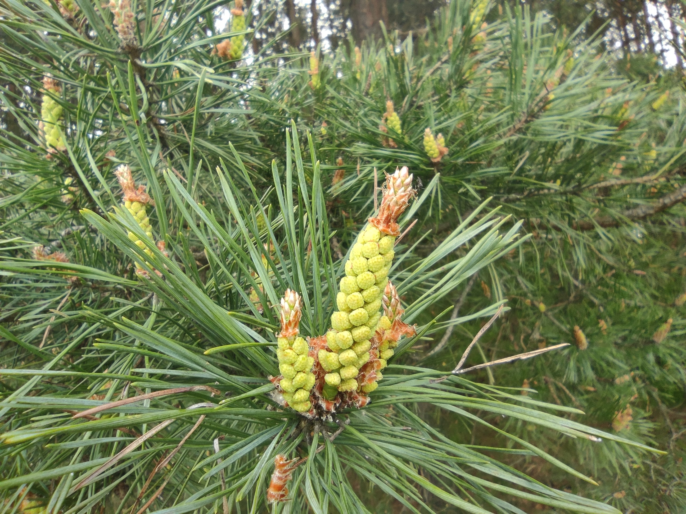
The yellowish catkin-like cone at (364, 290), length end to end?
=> 5.9 centimeters
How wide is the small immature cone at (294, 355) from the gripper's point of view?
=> 0.9 centimeters
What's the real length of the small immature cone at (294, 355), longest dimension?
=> 3.1 centimeters
